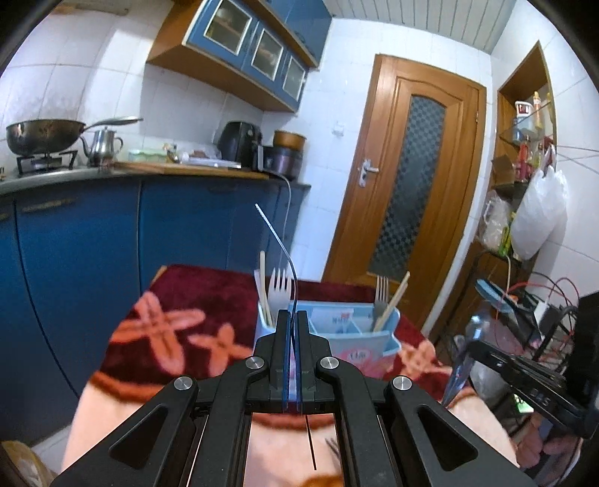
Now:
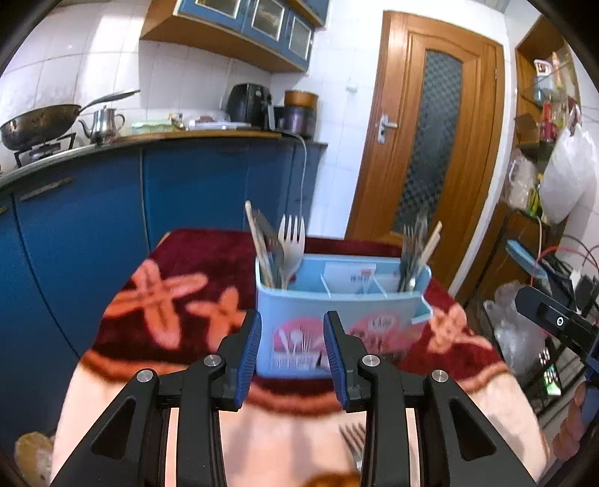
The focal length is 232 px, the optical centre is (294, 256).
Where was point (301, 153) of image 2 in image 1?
[285, 194]
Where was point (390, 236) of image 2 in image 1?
[366, 276]
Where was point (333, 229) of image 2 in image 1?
[311, 270]
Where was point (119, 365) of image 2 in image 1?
[128, 386]
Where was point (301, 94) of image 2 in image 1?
[290, 135]
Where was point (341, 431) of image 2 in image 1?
[327, 443]
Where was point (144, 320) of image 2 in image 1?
[150, 348]
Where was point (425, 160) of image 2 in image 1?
[403, 203]
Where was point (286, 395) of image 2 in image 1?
[281, 414]
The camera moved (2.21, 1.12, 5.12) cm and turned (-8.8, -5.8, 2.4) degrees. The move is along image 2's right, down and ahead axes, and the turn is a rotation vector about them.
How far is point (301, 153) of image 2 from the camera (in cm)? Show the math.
Same point in image 1: (285, 194)
Lens distortion: too large to triangulate
Estimated depth: about 123.0 cm
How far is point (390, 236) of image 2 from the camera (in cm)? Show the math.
Same point in image 1: (366, 276)
Lens distortion: too large to triangulate
Estimated depth: about 142.6 cm
